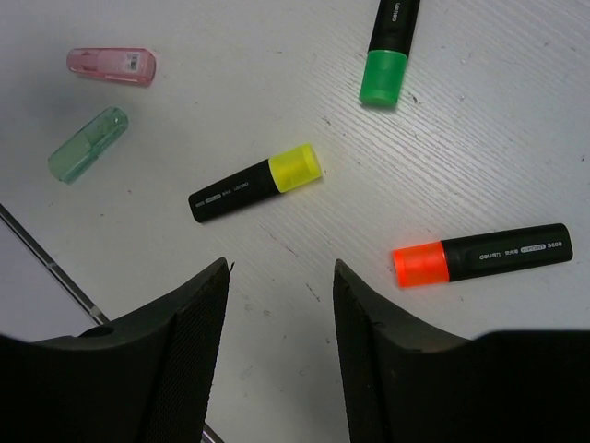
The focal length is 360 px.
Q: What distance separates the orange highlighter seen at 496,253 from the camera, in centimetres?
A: 22.3 centimetres.
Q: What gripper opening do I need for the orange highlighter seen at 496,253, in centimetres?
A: 2.5 centimetres.
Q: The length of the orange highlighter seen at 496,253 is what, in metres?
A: 0.104 metres.
